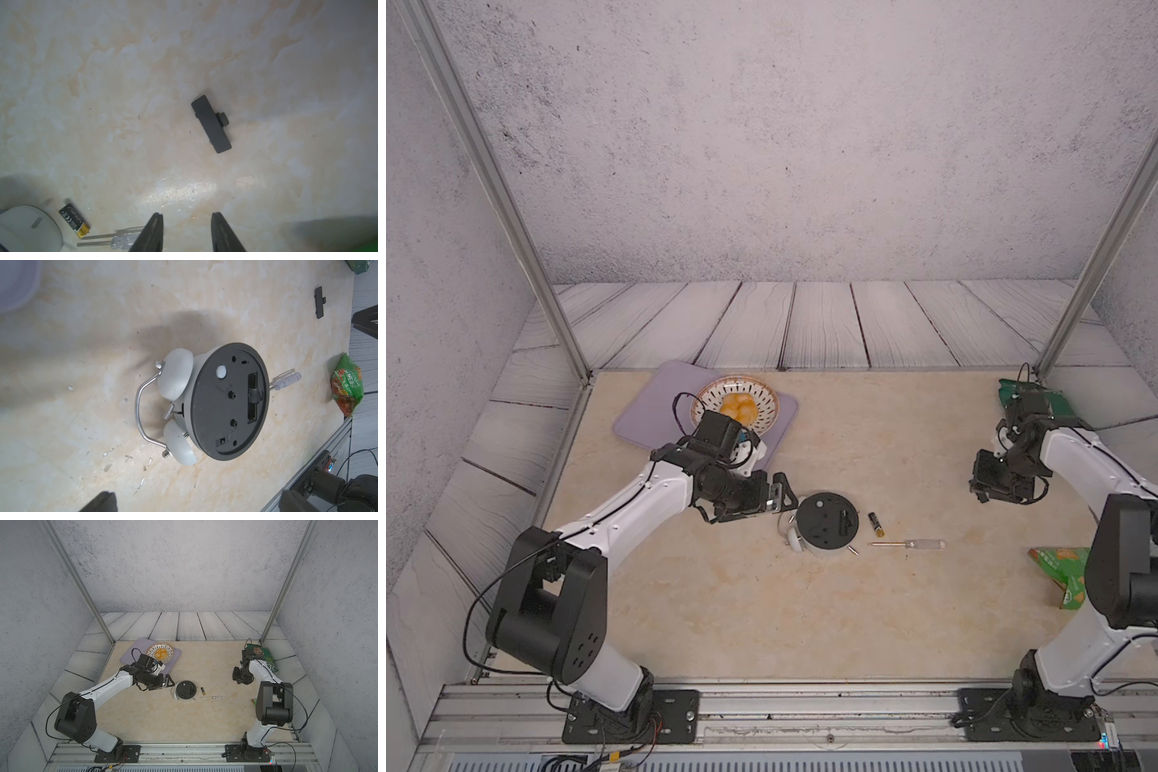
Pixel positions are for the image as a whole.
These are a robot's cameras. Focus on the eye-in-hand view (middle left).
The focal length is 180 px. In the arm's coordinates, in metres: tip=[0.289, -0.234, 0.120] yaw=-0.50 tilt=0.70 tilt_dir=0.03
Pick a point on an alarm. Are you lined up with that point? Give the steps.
Alarm: pixel (230, 404)
Where the gripper would land if lowered straight down: (131, 435)
Gap right in the image ≈ 0.084 m
Gap up in the image ≈ 0.029 m
Image right, in the arm's axes = (cos(yaw), sin(yaw)) = (cos(-0.50), sin(-0.50)) = (0.878, -0.479)
Image up, in the arm's axes = (-sin(yaw), cos(yaw)) = (0.479, 0.878)
Move = gap right * image right + gap up * image up = 0.084 * (0.878, -0.479) + 0.029 * (0.479, 0.878) = (0.088, -0.015) m
New position = tip + move = (0.289, -0.234) + (0.088, -0.015) = (0.377, -0.249) m
Length of the move = sqrt(0.088^2 + (-0.015)^2) = 0.089 m
Lined up (within 0.02 m)? 0.089 >= 0.02, so no
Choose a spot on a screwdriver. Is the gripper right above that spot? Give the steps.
Screwdriver: pixel (286, 379)
Where the gripper would land if lowered straight down: (131, 435)
Gap right in the image ≈ 0.273 m
Gap up in the image ≈ 0.044 m
Image right, in the arm's axes = (cos(yaw), sin(yaw)) = (cos(-0.50), sin(-0.50)) = (0.878, -0.479)
Image up, in the arm's axes = (-sin(yaw), cos(yaw)) = (0.479, 0.878)
Move = gap right * image right + gap up * image up = 0.273 * (0.878, -0.479) + 0.044 * (0.479, 0.878) = (0.261, -0.092) m
New position = tip + move = (0.289, -0.234) + (0.261, -0.092) = (0.550, -0.326) m
Length of the move = sqrt(0.261^2 + (-0.092)^2) = 0.277 m
Lined up (within 0.02 m)? 0.277 >= 0.02, so no
